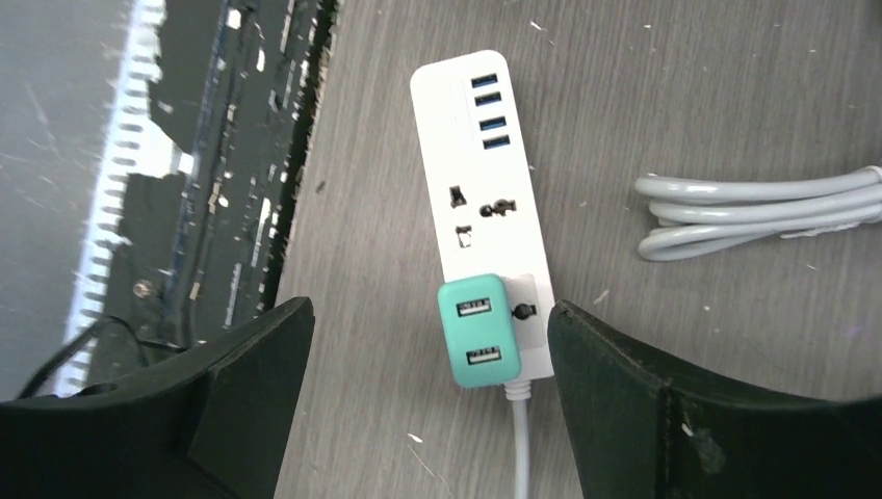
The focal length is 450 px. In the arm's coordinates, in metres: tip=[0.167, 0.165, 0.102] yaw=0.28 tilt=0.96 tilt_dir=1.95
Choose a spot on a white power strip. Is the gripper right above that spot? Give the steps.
White power strip: pixel (485, 215)
Going straight down, the gripper lands at: (434, 307)
Offset right in the picture ≈ 0.018 m
Offset up in the picture ≈ 0.042 m
Picture right, in the arm's axes = (cos(yaw), sin(yaw)) = (cos(0.28), sin(0.28)) = (0.961, 0.276)
Picture up, in the arm's axes = (-sin(yaw), cos(yaw)) = (-0.276, 0.961)
Move = offset right · picture right + offset up · picture up = 0.018 · (0.961, 0.276) + 0.042 · (-0.276, 0.961) = (0.006, 0.045) m
Target = tip + move = (0.167, 0.165) + (0.006, 0.045) = (0.173, 0.210) m
Distance to move = √(0.006² + 0.045²) = 0.045 m
Lined up (within 0.02 m)? 0.045 ≥ 0.02, so no
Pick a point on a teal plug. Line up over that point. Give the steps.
Teal plug: pixel (472, 296)
Going straight down, the gripper lands at: (434, 307)
Offset right in the picture ≈ 0.015 m
Offset up in the picture ≈ 0.004 m
Picture right, in the arm's axes = (cos(yaw), sin(yaw)) = (cos(0.28), sin(0.28)) = (0.961, 0.276)
Picture up, in the arm's axes = (-sin(yaw), cos(yaw)) = (-0.276, 0.961)
Move = offset right · picture right + offset up · picture up = 0.015 · (0.961, 0.276) + 0.004 · (-0.276, 0.961) = (0.013, 0.008) m
Target = tip + move = (0.167, 0.165) + (0.013, 0.008) = (0.180, 0.173) m
Distance to move = √(0.013² + 0.008²) = 0.015 m
Lined up already (within 0.02 m)? 0.015 < 0.02, so yes
